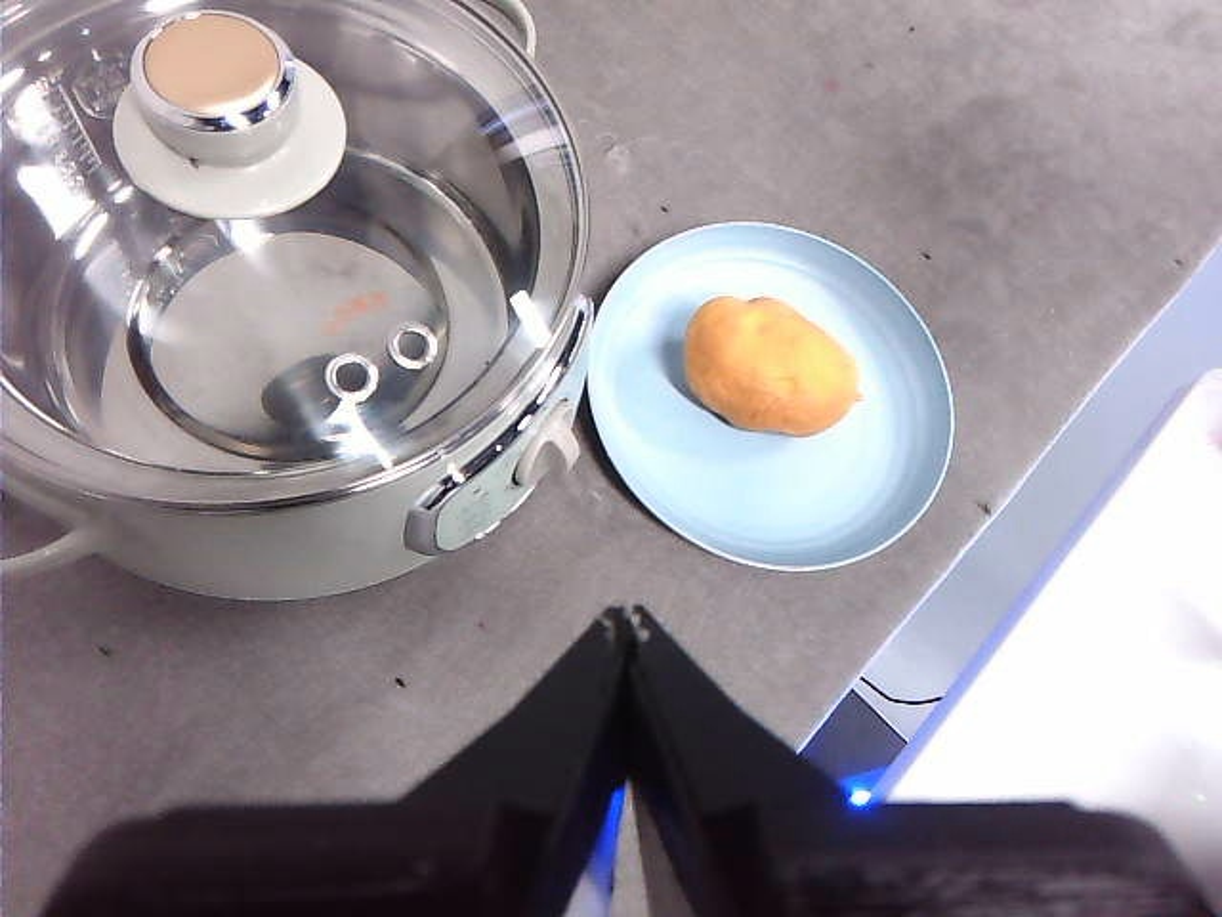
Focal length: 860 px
Q1. Does the plate at (x=774, y=501) surpass 40cm in width? Format: JSON
A1. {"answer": false}

Q2. Does the orange-brown potato at (x=760, y=363) surpass 12cm in width? Format: JSON
A2. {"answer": false}

Q3. Work out how far the plate at (x=774, y=501) is from the orange-brown potato at (x=760, y=363). In cm, please. Format: JSON
A3. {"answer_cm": 7.4}

Q4. Estimate how far from the lens the lid at (x=409, y=191) is. In cm, please. Format: JSON
A4. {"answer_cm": 41.3}

